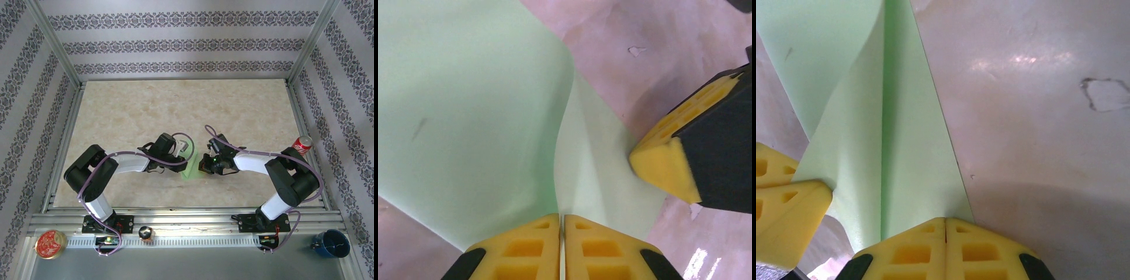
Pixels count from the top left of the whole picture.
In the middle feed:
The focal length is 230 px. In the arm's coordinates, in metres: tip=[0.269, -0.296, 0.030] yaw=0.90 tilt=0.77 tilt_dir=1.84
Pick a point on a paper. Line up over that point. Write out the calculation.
Paper: pixel (465, 116)
Spot straight below the gripper: (546, 218)
Offset right in the picture ≈ -0.038 m
Offset up in the picture ≈ 0.044 m
Picture right, in the arm's axes = (cos(yaw), sin(yaw)) = (cos(0.90), sin(0.90)) = (0.622, 0.783)
Picture up, in the arm's axes = (-sin(yaw), cos(yaw)) = (-0.783, 0.622)
Move = offset right × picture right + offset up × picture up = -0.038 × (0.622, 0.783) + 0.044 × (-0.783, 0.622) = (-0.058, -0.002) m
New position = tip + move = (0.269, -0.296) + (-0.058, -0.002) = (0.211, -0.298) m
Length of the move = √((-0.058)² + (-0.002)²) = 0.058 m
Already lined up (within 0.02 m)? 0.058 ≥ 0.02, so no
